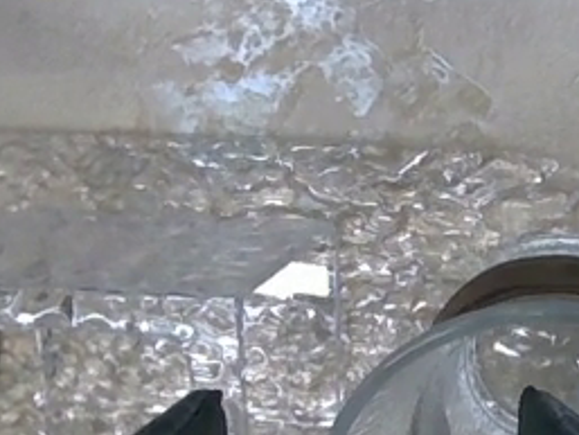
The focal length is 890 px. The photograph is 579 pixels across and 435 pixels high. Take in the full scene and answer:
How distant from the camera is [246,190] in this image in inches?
10.53

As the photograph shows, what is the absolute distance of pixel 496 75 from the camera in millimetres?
240

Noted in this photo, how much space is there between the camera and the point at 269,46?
25.9cm

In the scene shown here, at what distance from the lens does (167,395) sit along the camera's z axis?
0.936 ft

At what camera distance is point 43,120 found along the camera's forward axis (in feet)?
0.933

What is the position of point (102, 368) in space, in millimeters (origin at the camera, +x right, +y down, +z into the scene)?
(-60, 49, 291)

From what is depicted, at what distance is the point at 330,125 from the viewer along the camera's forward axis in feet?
0.843

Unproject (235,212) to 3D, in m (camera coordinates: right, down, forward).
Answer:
(-0.016, -0.001, 0.270)

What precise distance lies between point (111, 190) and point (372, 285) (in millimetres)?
86

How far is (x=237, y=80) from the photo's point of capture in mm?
263

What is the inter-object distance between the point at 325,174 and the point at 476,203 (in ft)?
0.145

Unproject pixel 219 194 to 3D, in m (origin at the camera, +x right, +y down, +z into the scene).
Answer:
(-0.020, -0.006, 0.271)

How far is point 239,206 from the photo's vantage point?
0.883 ft

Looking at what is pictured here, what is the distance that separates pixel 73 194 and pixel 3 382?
7.2cm

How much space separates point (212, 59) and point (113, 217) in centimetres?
5.9

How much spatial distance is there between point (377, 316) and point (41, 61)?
0.127 meters

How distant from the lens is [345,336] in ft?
0.872
